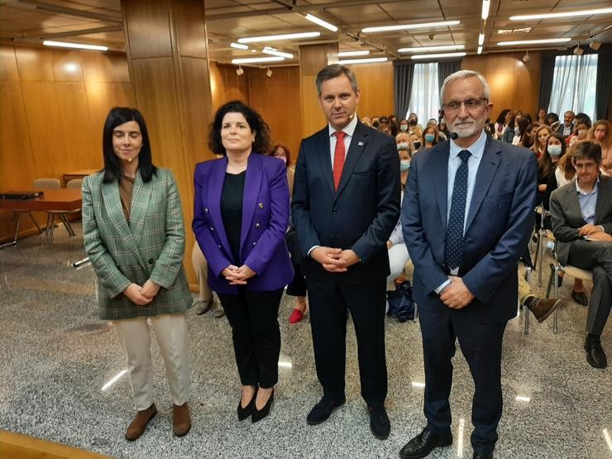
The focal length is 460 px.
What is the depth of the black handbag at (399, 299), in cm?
401.2
